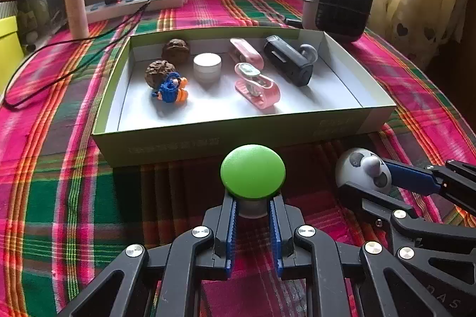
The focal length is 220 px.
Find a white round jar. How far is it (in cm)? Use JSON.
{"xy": [207, 66], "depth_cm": 19.3}
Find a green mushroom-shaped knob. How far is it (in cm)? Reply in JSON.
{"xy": [253, 171], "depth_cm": 11.1}
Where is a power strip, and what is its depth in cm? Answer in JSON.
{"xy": [135, 3], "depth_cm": 32.6}
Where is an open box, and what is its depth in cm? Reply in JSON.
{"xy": [188, 140], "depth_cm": 13.1}
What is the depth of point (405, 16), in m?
0.56
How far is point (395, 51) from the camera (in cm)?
38.8
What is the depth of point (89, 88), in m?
0.19
